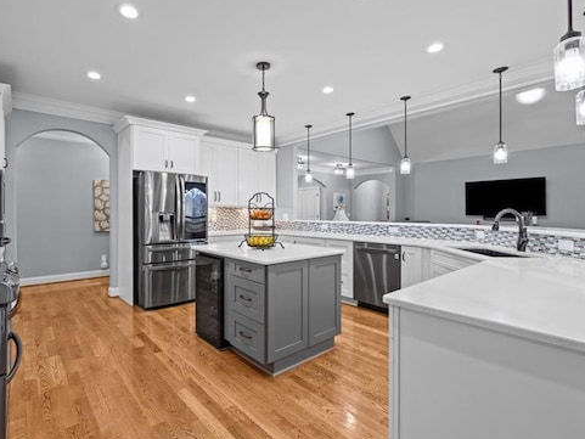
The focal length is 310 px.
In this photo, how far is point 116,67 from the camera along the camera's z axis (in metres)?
2.88

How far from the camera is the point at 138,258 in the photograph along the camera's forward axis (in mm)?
3996

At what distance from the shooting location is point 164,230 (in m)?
4.08

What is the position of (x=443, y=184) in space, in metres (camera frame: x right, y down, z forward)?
(3.39, -0.82, 7.66)

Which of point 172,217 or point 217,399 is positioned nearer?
point 217,399

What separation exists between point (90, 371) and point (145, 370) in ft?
1.45

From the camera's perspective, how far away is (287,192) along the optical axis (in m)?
6.04

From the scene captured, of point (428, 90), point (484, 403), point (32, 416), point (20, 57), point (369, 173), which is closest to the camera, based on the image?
point (484, 403)

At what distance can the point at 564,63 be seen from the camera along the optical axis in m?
1.47

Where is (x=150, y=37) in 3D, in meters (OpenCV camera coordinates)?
(-1.17, -1.49, 2.41)

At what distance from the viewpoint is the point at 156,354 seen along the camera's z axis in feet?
8.82

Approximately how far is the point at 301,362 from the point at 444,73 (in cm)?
318

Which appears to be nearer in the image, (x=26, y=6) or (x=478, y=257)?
(x=26, y=6)

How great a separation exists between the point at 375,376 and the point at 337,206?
8222 mm

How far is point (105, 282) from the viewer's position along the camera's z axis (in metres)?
5.20

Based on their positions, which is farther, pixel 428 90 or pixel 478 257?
pixel 428 90

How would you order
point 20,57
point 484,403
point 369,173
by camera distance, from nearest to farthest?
point 484,403
point 20,57
point 369,173

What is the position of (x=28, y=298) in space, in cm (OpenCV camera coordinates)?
(-382, 115, 409)

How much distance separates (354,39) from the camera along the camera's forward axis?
2.65m

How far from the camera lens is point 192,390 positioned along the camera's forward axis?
7.15 ft

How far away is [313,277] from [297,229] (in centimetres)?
304

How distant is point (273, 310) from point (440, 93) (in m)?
3.29

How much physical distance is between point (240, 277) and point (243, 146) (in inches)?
136
